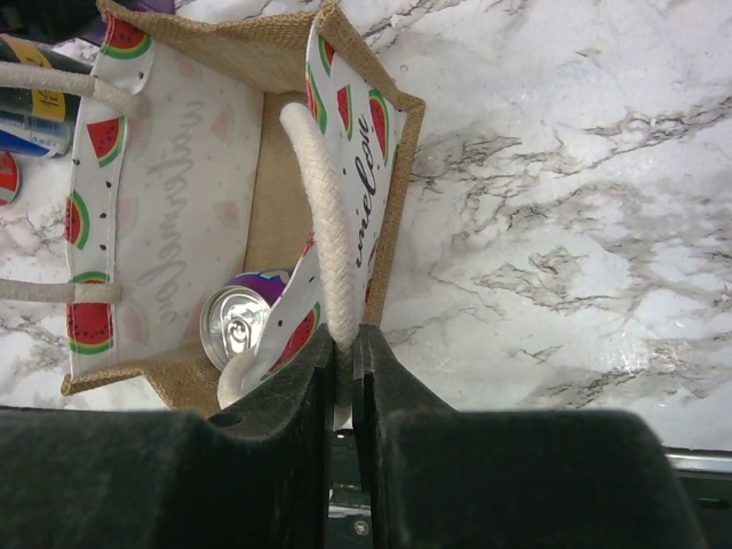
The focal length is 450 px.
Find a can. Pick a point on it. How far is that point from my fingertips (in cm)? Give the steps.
Where the fingertips would meet: at (347, 332), depth ≈ 14.9 cm
Can: at (235, 313), depth ≈ 25.6 cm
Ahead = object depth − fingertip depth = 25.6 − 14.9 = 10.7 cm
Right of the fingertips ≈ -6.9 cm
Down from the fingertips ≈ 0.3 cm
Total distance = √(ahead² + right² + down²) = √(10.7² + (-6.9)² + 0.3²) = 12.7 cm
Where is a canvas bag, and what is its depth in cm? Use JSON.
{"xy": [257, 54], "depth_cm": 24.1}
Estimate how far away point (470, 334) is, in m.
0.324
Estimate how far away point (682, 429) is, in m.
0.281
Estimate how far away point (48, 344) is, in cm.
48.4
